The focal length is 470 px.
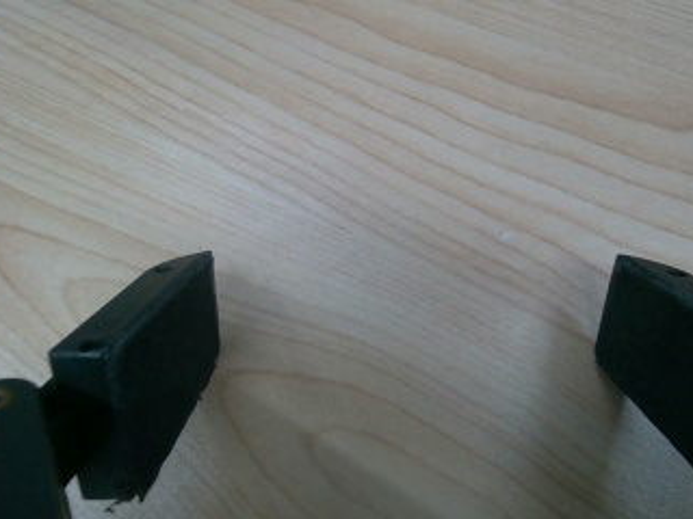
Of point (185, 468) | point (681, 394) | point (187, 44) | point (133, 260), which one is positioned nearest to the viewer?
point (681, 394)

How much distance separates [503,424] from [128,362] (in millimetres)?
71

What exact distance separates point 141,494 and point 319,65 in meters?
0.121

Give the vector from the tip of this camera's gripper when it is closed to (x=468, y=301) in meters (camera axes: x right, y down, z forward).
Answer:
(0.015, 0.003, -0.006)

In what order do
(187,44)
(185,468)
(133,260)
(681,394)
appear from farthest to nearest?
(187,44), (133,260), (185,468), (681,394)

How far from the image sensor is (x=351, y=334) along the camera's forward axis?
0.104m

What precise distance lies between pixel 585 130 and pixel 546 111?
0.012 m

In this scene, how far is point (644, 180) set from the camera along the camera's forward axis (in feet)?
0.393

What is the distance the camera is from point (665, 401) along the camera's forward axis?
0.071 m

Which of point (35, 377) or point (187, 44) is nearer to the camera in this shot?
point (35, 377)

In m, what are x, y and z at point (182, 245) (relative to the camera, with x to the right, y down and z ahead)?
(-0.039, -0.003, 0.115)

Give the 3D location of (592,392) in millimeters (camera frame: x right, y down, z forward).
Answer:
(51, 28, 96)

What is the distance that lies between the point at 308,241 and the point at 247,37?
0.256 feet

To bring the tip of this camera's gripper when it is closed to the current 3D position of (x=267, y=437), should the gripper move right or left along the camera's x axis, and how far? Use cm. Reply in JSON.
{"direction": "left", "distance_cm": 2.8}

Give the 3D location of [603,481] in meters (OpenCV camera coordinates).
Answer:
(0.049, 0.043, 0.088)

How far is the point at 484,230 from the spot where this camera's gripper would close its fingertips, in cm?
2.5

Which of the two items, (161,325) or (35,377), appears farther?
(35,377)

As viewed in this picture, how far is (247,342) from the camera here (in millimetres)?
104

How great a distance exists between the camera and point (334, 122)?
0.132 m

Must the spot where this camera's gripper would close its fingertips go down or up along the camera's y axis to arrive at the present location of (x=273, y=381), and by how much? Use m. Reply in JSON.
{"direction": "down", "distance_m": 0.019}

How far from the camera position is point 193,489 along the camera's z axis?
0.297 feet

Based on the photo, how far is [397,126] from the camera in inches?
5.13

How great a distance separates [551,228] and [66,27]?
162 millimetres

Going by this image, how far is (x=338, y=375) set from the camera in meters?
0.100

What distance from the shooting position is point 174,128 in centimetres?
13.2

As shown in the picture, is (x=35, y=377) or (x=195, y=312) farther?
(x=35, y=377)

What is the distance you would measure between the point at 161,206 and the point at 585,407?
109 mm
